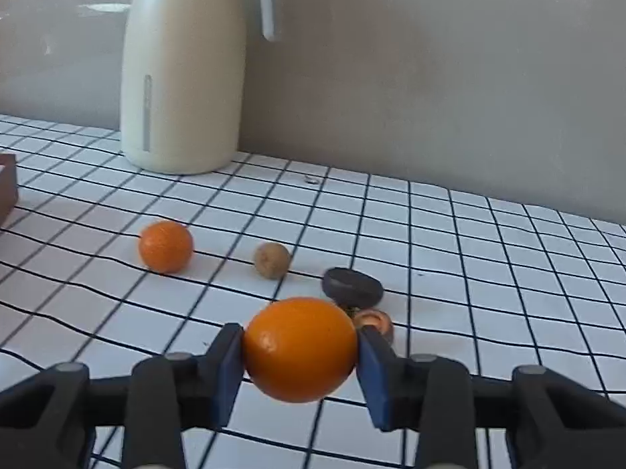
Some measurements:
How wide does the hand have to open to take the small orange fruit seen at [166, 245]?

Just about 4.0 centimetres.

Based on this photo, what's the distance between the small orange fruit seen at [166, 245] and the round orange seen at [300, 348]?

Roughly 23.4 centimetres in a straight line.

What's the camera's distance to the small orange fruit seen at [166, 245]?

Estimated at 34.5 centimetres.

